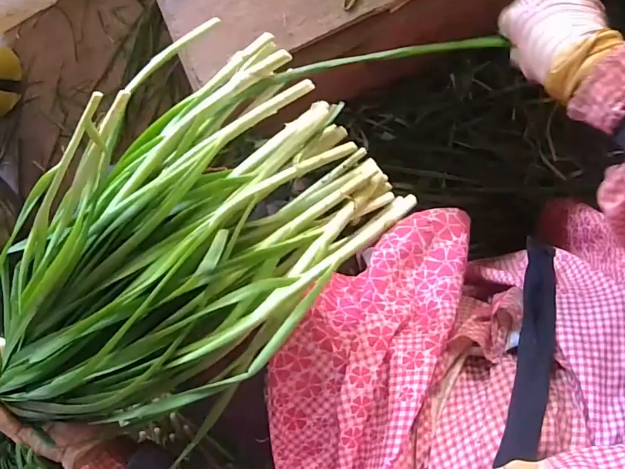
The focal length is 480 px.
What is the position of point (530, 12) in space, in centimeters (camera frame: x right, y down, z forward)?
(16.1, -15.4, 28.9)

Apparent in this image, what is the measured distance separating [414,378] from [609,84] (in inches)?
9.39

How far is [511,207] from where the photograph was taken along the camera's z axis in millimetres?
611

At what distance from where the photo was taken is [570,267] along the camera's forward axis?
382 mm

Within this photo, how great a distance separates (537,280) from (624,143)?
15.2 cm

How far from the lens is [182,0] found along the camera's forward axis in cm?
42.8

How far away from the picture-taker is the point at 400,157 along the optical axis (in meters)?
0.628

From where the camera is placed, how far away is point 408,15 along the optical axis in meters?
0.411

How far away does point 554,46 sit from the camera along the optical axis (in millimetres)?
271

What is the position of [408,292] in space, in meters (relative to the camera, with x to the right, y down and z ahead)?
(0.081, 0.050, 0.398)

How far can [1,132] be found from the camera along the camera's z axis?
882 millimetres

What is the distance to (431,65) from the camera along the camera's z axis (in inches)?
25.23

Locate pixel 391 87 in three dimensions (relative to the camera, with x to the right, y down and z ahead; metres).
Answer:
(0.116, -0.210, 0.659)

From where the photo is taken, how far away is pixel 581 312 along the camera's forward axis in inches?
13.08

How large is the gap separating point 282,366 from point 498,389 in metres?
0.161

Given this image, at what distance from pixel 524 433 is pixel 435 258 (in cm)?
18.5

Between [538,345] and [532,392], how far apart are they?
0.037 m
